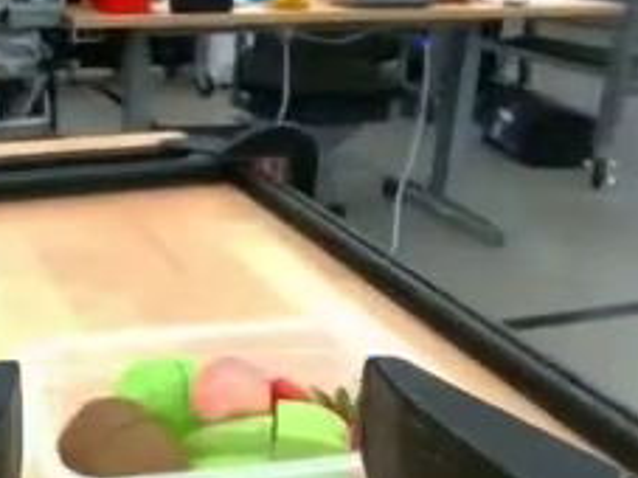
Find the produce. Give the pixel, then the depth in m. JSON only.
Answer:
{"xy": [217, 437], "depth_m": 0.374}

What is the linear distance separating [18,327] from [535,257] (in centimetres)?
273.2

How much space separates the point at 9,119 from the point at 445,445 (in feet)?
7.756

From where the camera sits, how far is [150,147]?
0.853 metres

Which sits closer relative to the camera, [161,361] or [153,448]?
[153,448]

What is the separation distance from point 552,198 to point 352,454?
3.449 metres

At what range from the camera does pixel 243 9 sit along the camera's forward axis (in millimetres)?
2536

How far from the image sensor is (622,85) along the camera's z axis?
3.760 metres

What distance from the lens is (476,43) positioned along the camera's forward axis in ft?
10.815

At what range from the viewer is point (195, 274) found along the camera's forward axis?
2.076 ft

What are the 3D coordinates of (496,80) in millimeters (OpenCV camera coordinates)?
(768, -728, 4460)

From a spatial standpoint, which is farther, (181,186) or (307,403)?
(181,186)

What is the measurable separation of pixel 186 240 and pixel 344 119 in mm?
2548

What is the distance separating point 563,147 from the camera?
161.10 inches

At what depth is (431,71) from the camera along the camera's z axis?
10.960 feet

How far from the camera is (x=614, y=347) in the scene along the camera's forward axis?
258.5 centimetres

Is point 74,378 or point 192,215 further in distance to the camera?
point 192,215

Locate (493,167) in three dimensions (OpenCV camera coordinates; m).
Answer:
(0.680, -0.296, 4.015)
